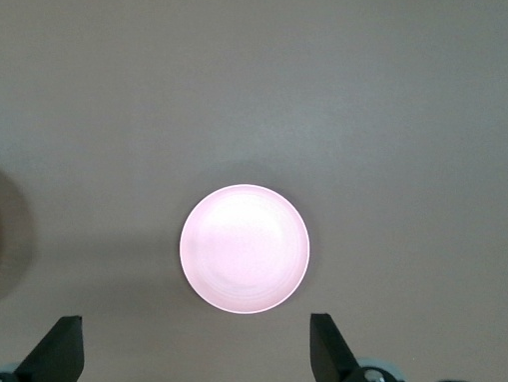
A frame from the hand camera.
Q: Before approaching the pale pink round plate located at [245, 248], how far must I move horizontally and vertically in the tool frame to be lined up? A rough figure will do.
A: The sideways and vertical offset from the gripper's axis to the pale pink round plate located at [245, 248] is 0.05 meters to the right and 0.10 meters down.
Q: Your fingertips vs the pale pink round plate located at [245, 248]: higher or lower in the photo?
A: The fingertips are lower in the photo.
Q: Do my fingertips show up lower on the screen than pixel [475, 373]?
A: No.
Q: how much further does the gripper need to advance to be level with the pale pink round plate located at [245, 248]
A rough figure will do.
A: The forward offset of the pale pink round plate located at [245, 248] from the gripper's fingertips along the tool axis is 0.43 meters.
